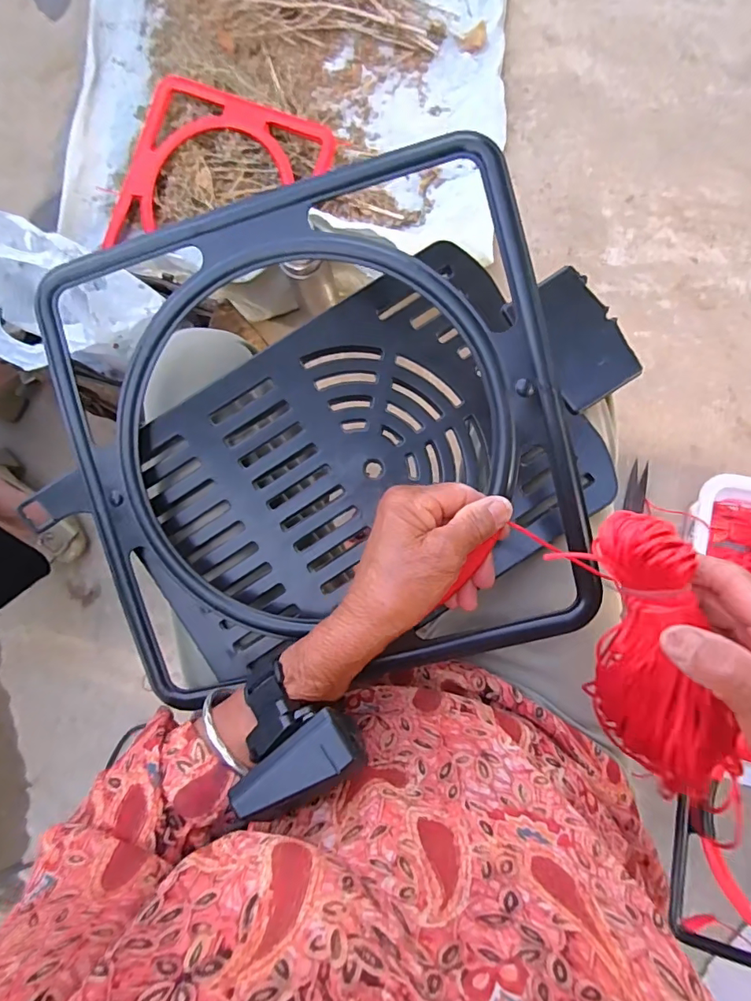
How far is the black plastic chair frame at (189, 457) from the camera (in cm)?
33.2
